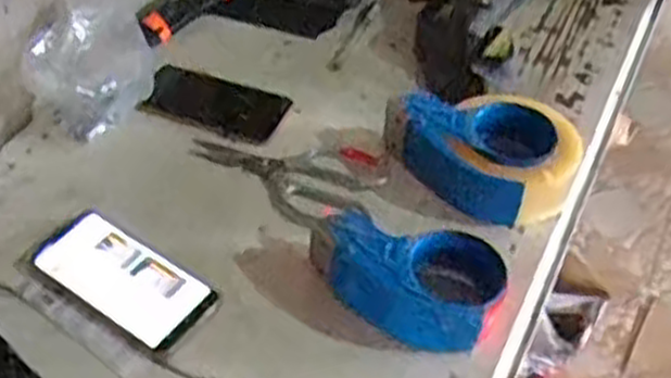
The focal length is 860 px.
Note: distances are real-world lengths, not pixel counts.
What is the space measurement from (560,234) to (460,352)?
7.35 inches

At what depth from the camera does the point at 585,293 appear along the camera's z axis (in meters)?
1.42

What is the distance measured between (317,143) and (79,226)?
25.6cm

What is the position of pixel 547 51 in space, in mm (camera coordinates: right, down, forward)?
(246, -159, 1002)

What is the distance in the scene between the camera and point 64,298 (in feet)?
2.35

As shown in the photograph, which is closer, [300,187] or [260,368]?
[260,368]

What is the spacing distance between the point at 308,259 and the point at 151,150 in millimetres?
220

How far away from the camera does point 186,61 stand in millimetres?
953

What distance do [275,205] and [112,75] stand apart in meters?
0.23

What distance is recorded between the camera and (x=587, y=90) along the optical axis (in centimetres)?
94.8

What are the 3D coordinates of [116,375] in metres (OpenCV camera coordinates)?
(-0.173, 0.147, 0.676)

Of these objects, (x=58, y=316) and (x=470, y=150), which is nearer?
(x=58, y=316)

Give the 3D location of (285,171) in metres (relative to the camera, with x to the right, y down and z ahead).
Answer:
(-0.049, -0.017, 0.834)

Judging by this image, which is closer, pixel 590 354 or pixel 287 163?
pixel 287 163

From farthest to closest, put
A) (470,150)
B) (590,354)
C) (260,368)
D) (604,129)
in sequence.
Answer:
(590,354) > (604,129) > (470,150) > (260,368)

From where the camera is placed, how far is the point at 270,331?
709 mm

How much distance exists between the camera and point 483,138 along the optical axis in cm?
80.2

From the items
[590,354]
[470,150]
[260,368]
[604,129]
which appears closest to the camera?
[260,368]

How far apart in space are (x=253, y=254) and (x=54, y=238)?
17.6cm

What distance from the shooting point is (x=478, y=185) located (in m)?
0.79

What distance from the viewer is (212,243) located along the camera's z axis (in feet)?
2.57

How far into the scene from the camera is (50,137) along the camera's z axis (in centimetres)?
86.3

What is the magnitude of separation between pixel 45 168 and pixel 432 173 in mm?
378
